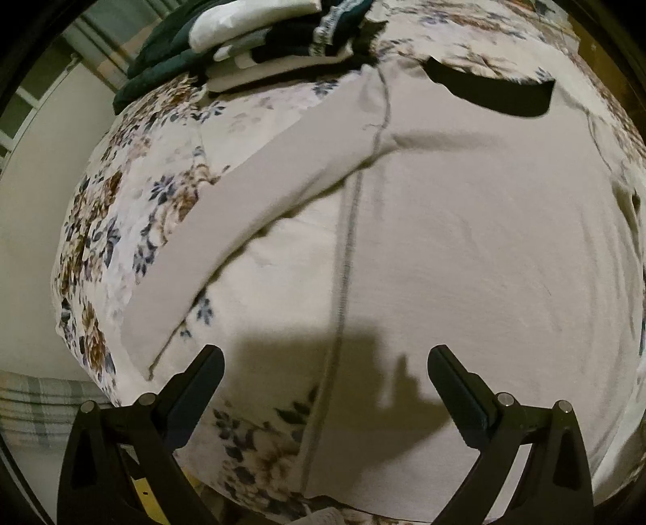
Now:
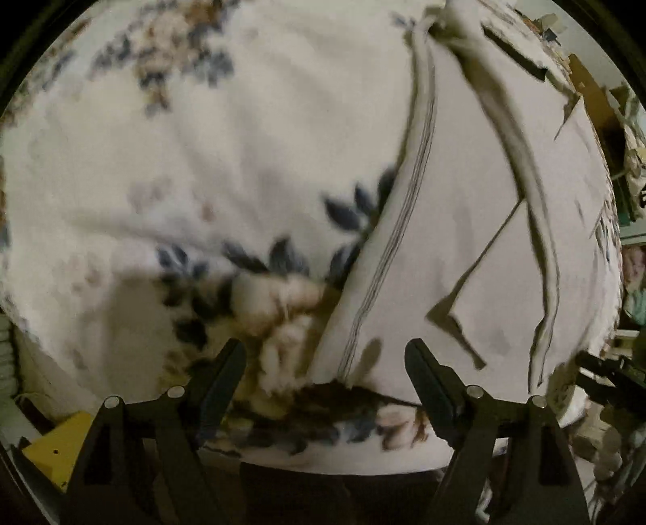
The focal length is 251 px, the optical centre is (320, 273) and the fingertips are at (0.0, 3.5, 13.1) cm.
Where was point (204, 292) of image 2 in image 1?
[238, 435]
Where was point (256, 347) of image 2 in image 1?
[268, 466]
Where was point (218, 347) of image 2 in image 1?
[249, 463]
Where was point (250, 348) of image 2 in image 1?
[264, 466]
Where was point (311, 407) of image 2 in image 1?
[300, 500]
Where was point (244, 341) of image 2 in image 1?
[262, 462]
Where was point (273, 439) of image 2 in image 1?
[280, 511]
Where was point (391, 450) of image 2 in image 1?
out of view
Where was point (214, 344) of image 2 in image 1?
[247, 461]
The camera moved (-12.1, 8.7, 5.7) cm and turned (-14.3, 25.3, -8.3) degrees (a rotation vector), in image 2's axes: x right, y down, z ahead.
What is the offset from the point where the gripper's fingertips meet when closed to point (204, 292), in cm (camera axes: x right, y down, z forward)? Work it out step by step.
Match in image 1: (238, 435)
Lens distortion: too large to triangulate
Depth: about 11.1 cm
Right of the camera: about -5.6 cm
Down from the camera: about 0.9 cm
From the fingertips = (right, down, depth) - fingertips = (-5.6, 0.9, 11.1) - (0.0, 3.5, 13.1) = (-5.6, -2.6, -2.0) cm
If I closed now, would that point be between the fingertips? no
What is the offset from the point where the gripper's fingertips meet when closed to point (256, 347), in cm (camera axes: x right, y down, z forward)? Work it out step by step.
Match in image 1: (268, 466)
Lens distortion: too large to triangulate
Depth: about 11.5 cm
Right of the camera: about -3.1 cm
Down from the camera: about 3.6 cm
From the fingertips = (right, down, depth) - fingertips = (-3.1, 3.6, 11.5) - (0.0, 3.5, 13.1) = (-3.1, 0.1, -1.6) cm
If I closed now, would that point be between the fingertips? maybe
